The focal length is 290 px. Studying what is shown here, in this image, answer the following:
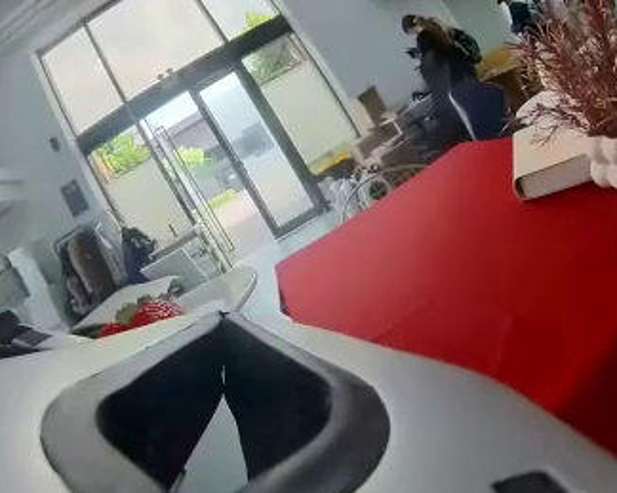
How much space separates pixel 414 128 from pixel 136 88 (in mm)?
3535

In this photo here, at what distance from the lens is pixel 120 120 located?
2.997 m

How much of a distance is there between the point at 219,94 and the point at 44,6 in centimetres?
293.6

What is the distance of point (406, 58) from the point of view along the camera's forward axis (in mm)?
3436

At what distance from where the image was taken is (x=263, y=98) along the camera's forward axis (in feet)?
11.280

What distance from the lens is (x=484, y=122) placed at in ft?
5.212

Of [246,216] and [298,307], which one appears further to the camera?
[246,216]

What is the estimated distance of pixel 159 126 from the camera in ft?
10.518

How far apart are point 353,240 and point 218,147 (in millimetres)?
3277

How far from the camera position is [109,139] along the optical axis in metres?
3.037

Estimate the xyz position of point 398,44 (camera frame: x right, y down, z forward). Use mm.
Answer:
(1389, -2630, 3379)

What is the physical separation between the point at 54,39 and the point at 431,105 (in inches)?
208.98

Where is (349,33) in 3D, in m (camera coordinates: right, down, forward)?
(0.695, -2.739, 3.222)

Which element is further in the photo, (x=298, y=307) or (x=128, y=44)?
(x=128, y=44)

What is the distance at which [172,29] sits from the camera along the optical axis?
2894mm

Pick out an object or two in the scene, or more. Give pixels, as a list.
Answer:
- plate (181,305)

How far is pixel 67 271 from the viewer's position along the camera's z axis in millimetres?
2719
